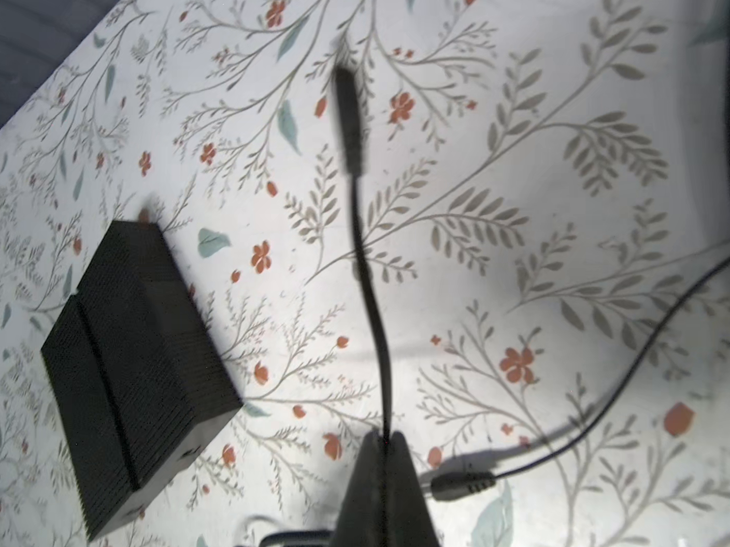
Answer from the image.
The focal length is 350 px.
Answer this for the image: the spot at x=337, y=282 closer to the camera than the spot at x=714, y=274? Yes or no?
no
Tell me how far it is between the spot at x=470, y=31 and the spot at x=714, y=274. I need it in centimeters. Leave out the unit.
12.0
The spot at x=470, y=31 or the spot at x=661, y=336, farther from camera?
spot at x=470, y=31
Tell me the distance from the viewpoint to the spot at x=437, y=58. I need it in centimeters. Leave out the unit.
14.6
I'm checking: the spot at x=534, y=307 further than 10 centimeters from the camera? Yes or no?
yes
